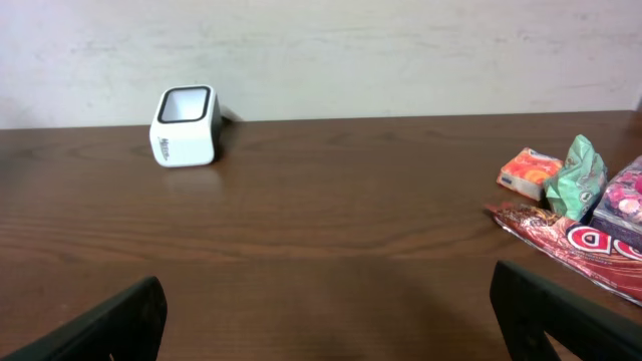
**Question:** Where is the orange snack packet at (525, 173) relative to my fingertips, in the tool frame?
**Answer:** Right 10 in; down 3 in; forward 11 in.

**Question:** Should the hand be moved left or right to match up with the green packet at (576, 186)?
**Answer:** Right.

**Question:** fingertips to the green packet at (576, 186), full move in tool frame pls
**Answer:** Right 10 in; down 3 in; forward 9 in.

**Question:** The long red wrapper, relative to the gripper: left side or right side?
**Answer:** Right.

